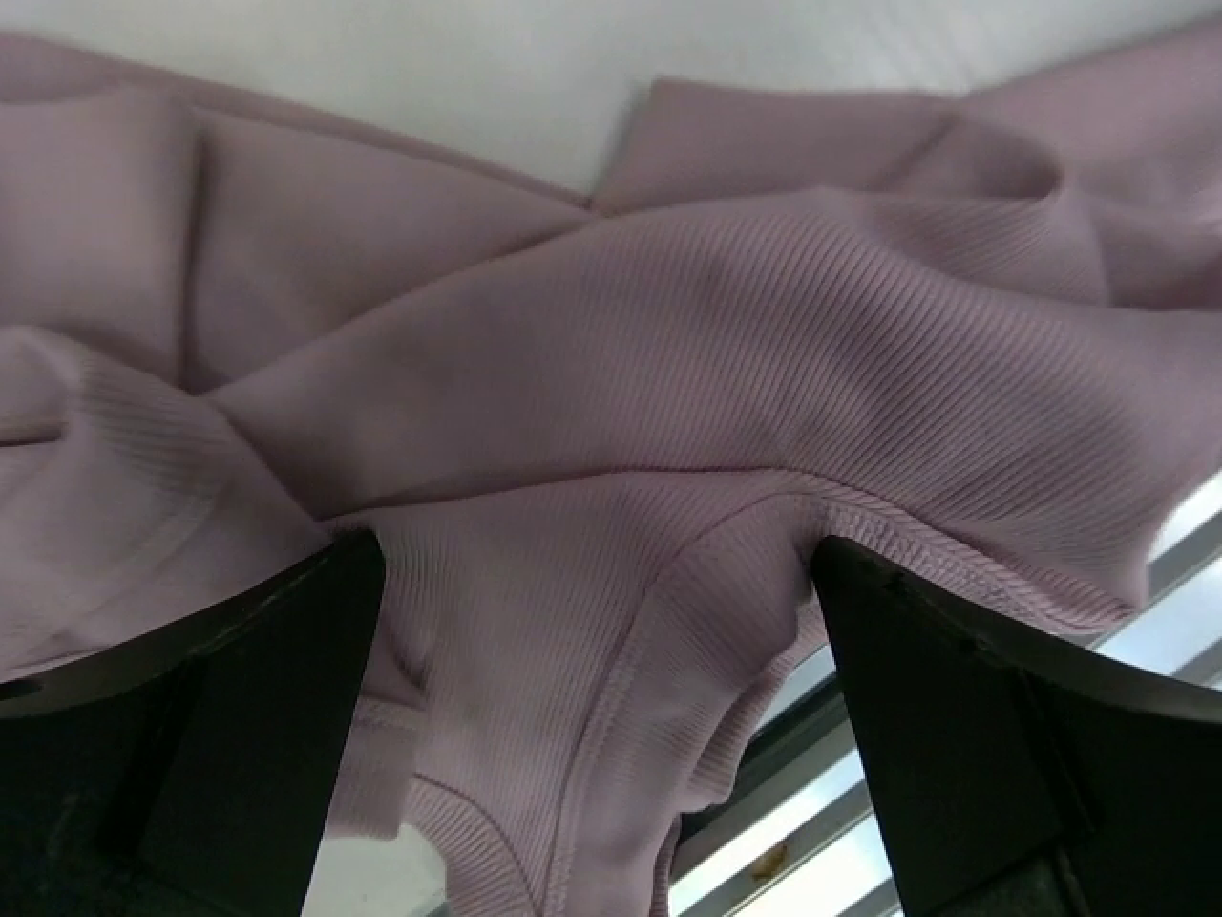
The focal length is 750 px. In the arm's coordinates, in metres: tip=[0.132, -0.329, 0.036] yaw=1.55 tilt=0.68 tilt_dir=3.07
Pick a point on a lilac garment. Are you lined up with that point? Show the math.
Lilac garment: pixel (913, 325)
Spot straight below the gripper: (604, 561)
Offset right in the picture ≈ 0.050 m
Offset up in the picture ≈ 0.048 m
Picture right, in the arm's axes = (cos(yaw), sin(yaw)) = (cos(1.55), sin(1.55)) = (0.021, 1.000)
Picture up, in the arm's axes = (-sin(yaw), cos(yaw)) = (-1.000, 0.021)
Move = offset right * picture right + offset up * picture up = 0.050 * (0.021, 1.000) + 0.048 * (-1.000, 0.021) = (-0.047, 0.051) m
Target = tip + move = (0.132, -0.329) + (-0.047, 0.051) = (0.085, -0.278) m
Length of the move = sqrt((-0.047)^2 + 0.051^2) = 0.069 m
Lined up (within 0.02 m)? 0.069 >= 0.02, so no
